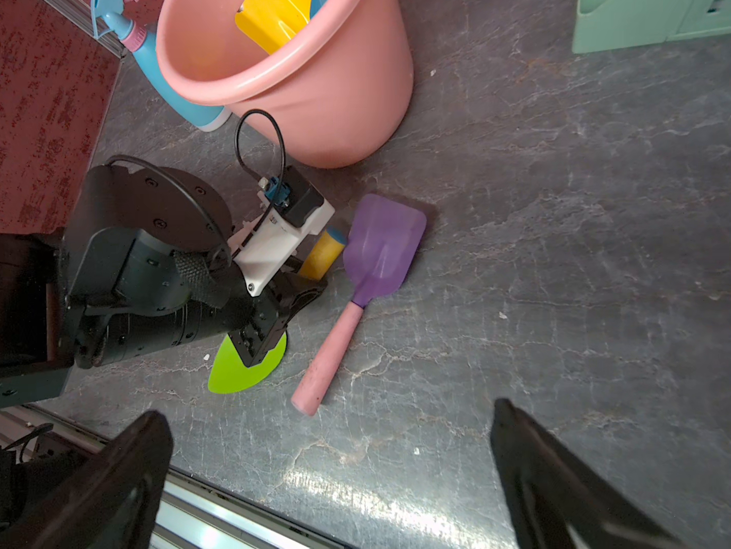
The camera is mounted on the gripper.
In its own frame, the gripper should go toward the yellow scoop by 2.4 inches left and 4.6 inches up.
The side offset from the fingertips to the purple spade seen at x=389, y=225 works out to 2.3 inches right.
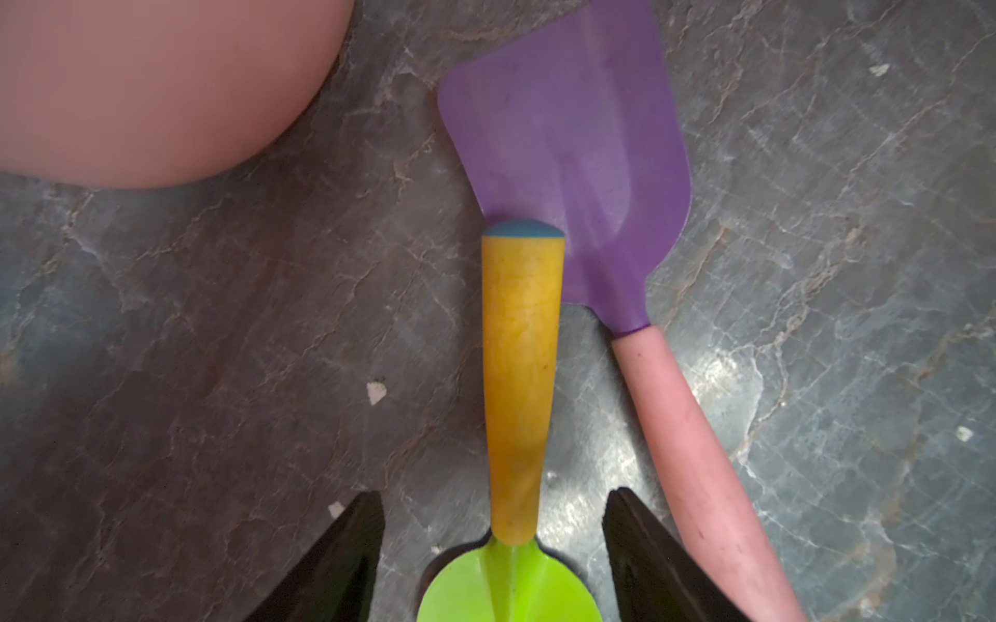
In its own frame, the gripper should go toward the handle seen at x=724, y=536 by 2.7 inches right and 0.7 inches down.
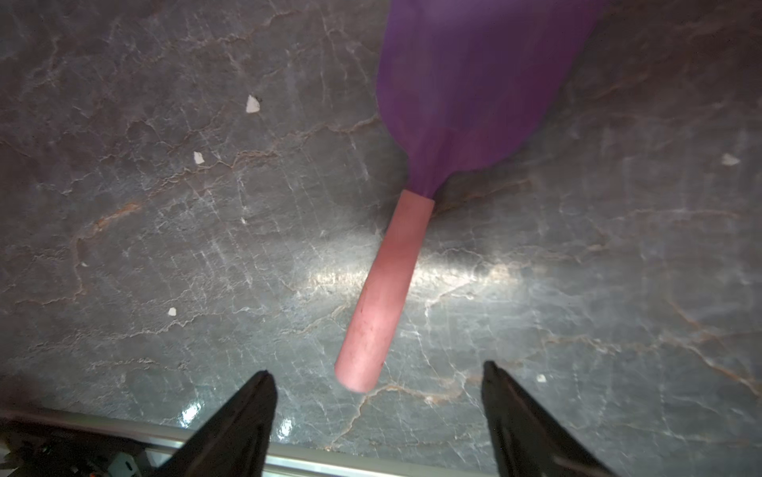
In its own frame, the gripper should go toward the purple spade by 1.7 inches right and 3.0 inches up.
